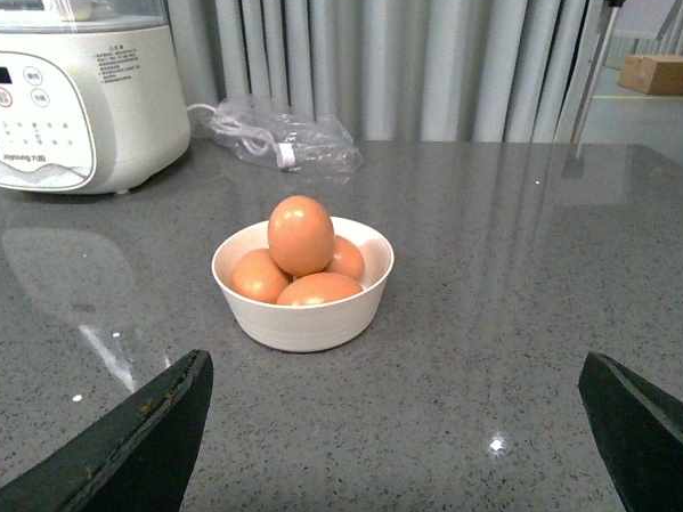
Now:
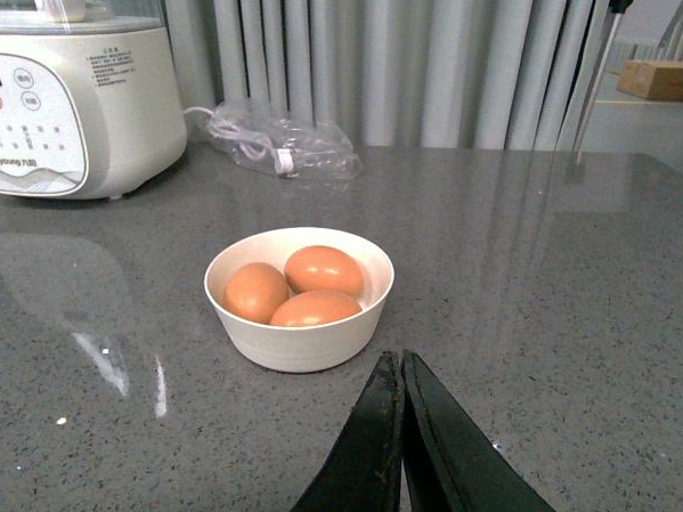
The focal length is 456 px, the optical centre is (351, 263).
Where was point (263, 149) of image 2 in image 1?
[265, 144]
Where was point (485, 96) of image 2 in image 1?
[483, 90]
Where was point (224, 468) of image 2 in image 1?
[232, 439]
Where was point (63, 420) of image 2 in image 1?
[78, 397]
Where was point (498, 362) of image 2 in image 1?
[495, 341]
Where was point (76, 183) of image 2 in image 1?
[85, 177]
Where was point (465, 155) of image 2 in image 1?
[464, 148]
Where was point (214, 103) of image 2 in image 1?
[217, 99]
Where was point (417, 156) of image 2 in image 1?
[417, 150]
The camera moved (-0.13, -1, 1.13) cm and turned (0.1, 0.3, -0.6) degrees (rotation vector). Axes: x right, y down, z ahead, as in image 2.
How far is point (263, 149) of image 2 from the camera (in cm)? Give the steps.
Match in image 1: (265, 144)
Lens distortion: small
Corrected for the turn = (265, 144) rotated by (-0.1, -0.3, 0.6) degrees = (264, 144)
Disparity in y = 144 − 149 = -5 px, too small to triangulate
Depth by eye ≈ 57.2 cm
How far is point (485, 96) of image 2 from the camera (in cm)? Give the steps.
Match in image 1: (483, 90)
Lens distortion: small
Corrected for the turn = (483, 90) rotated by (-0.1, -0.3, 0.6) degrees = (482, 93)
Disparity in x = 482 − 485 = -3 px, too small to triangulate
Depth by eye ≈ 66.9 cm
